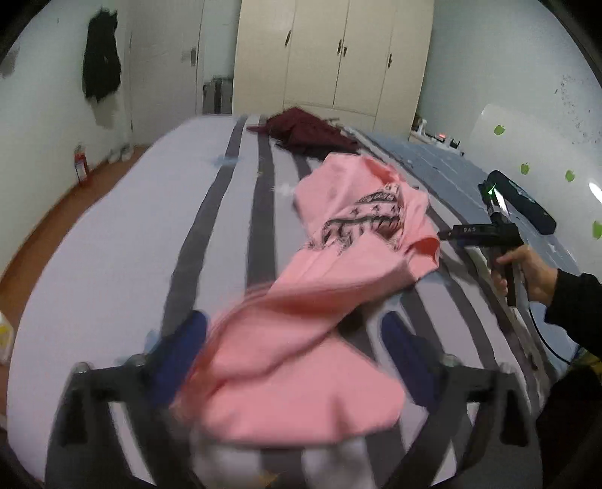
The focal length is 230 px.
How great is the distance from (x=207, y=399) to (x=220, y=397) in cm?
1.1

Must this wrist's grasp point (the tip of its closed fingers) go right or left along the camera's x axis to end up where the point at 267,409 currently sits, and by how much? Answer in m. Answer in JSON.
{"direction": "left", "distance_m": 0.023}

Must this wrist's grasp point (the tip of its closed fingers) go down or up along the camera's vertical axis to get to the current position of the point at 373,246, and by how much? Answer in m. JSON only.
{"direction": "up", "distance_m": 0.034}

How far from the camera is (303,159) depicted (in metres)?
0.620

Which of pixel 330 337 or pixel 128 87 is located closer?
pixel 330 337

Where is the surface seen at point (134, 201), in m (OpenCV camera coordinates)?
(-0.332, -0.091, 0.388)

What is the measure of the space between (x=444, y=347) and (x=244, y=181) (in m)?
0.464

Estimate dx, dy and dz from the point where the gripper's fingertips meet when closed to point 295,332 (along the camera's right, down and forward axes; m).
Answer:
(0.001, 0.042, 0.065)

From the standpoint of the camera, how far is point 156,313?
8.63 inches

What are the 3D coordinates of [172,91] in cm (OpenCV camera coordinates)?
(-119.6, -150.2, 164.4)

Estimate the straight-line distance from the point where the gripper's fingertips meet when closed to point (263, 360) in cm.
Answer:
8.3

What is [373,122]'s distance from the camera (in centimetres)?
167.1

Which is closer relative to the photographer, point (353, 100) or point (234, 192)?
point (234, 192)

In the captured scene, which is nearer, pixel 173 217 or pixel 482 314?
pixel 482 314

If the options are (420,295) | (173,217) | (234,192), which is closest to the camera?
(420,295)

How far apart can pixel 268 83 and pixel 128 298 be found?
170.8 cm

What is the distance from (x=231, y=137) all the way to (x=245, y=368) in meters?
0.778

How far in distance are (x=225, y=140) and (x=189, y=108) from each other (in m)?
1.685

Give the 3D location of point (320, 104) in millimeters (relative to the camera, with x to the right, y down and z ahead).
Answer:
(200, -1091, 1546)

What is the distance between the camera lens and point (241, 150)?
0.630 m

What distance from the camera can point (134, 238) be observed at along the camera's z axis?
0.310 m

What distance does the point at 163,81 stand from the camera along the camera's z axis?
5.078 feet

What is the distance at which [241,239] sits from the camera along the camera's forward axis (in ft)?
1.073

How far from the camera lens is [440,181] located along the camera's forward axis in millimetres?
695

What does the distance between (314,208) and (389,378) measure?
10.90 inches

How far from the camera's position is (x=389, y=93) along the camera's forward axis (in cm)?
149.5

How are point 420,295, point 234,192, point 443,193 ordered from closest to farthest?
point 420,295 → point 234,192 → point 443,193
